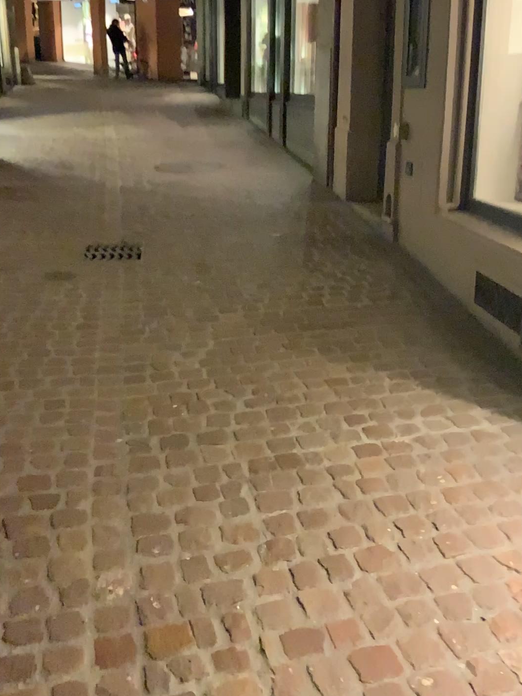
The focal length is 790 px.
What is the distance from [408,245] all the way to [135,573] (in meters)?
3.20

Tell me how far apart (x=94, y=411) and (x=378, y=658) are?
4.81ft

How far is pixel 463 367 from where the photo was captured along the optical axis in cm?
317

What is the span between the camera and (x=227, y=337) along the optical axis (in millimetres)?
3521

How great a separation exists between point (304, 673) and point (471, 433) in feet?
3.94

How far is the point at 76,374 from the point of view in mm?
3141

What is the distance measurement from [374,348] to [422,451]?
2.88 feet

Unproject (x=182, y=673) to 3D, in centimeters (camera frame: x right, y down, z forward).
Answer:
(-17, 71, 173)

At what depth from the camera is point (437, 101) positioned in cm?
425

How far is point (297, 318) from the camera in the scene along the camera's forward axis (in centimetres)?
372

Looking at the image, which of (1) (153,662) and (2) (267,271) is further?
(2) (267,271)

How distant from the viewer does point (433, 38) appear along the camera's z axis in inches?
165

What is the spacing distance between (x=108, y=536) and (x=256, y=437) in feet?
2.25

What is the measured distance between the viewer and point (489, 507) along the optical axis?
2265 millimetres

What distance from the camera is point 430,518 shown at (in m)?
2.22

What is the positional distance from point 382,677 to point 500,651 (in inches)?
10.9

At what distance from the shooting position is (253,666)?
174 centimetres

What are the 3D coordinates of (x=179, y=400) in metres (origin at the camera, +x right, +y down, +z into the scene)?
(-0.30, 0.19, 2.94)

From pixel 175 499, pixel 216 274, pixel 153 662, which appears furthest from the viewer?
pixel 216 274

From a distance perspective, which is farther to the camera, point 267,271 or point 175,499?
point 267,271

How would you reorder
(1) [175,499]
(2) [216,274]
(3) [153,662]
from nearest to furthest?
(3) [153,662]
(1) [175,499]
(2) [216,274]

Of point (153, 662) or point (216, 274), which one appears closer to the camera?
point (153, 662)

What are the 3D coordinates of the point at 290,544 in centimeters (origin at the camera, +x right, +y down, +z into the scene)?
(8, 53, 214)
